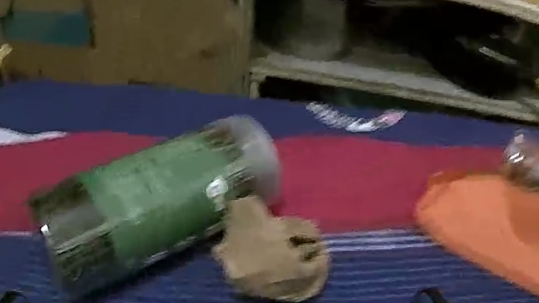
Question: If the image were mistakenly rotated 180 degrees, which side of centre would the green-labelled jar at pixel column 113, row 219 land on, left or right?
Answer: right

Question: As a diptych made by cutting this image in two, which panel shows the green-labelled jar at pixel column 113, row 219, right or left?
Answer: left

